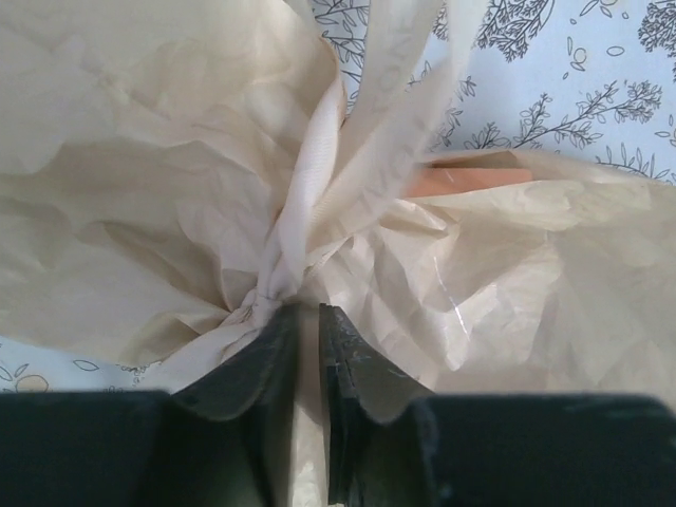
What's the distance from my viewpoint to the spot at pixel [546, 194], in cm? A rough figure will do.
Close to 16 cm.
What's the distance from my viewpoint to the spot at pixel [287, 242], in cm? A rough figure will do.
Close to 13 cm.
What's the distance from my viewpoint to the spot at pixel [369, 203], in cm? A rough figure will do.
Close to 14 cm.
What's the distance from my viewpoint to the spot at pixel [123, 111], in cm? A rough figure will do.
Close to 11 cm.
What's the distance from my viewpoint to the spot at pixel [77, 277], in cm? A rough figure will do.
Close to 14 cm.
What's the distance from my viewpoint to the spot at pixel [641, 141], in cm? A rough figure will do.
Close to 21 cm.
